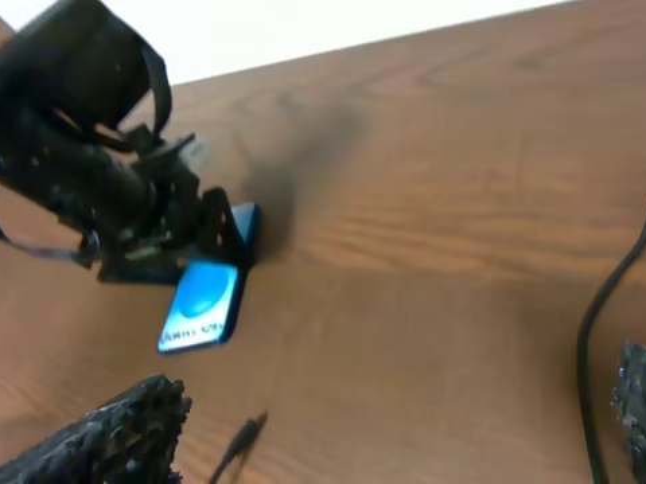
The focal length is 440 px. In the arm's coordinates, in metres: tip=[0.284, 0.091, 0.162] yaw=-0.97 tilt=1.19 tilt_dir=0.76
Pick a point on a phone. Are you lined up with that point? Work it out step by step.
Phone: at (205, 304)
Going straight down, the gripper lands: below the image
Error right in the image: about -0.222 m
Error up in the image: about 0.170 m
Image right, in the arm's axes = (cos(yaw), sin(yaw)) = (cos(-0.97), sin(-0.97)) = (0.565, -0.825)
Image up, in the arm's axes = (-sin(yaw), cos(yaw)) = (0.825, 0.565)
Move = error right * image right + error up * image up = -0.222 * (0.565, -0.825) + 0.170 * (0.825, 0.565) = (0.015, 0.279) m
New position = tip + move = (0.284, 0.091) + (0.015, 0.279) = (0.299, 0.370) m
Distance to move = sqrt(0.015^2 + 0.279^2) = 0.279 m
Lined up (within 0.02 m)? 0.279 >= 0.02, so no
